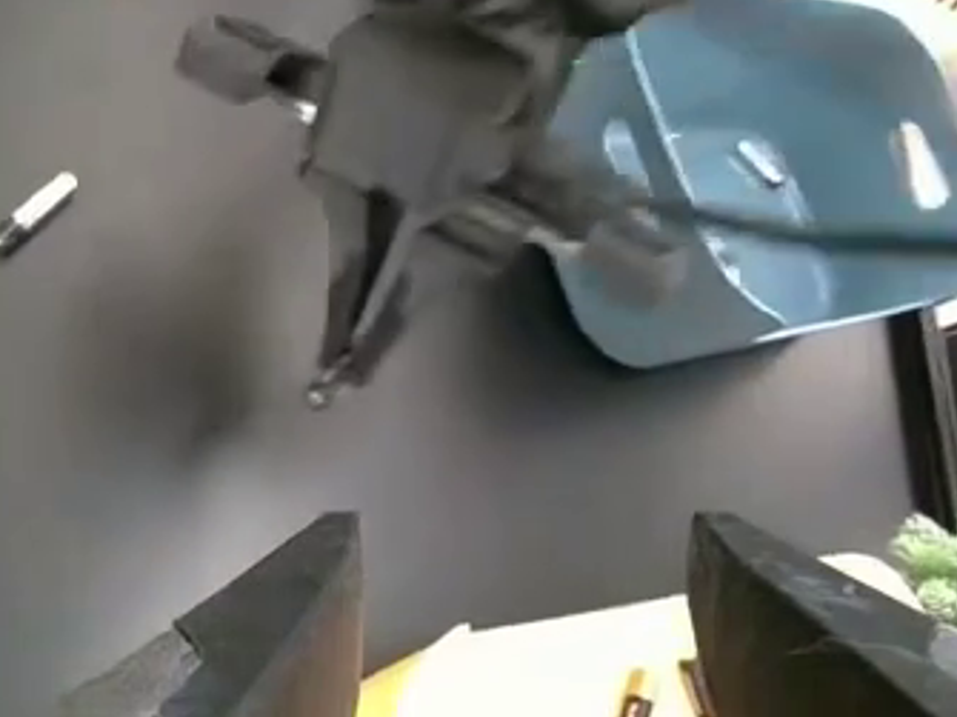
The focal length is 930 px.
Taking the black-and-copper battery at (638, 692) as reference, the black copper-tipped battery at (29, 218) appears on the left side in the photo.
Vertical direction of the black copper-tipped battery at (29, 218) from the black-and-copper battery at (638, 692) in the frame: up
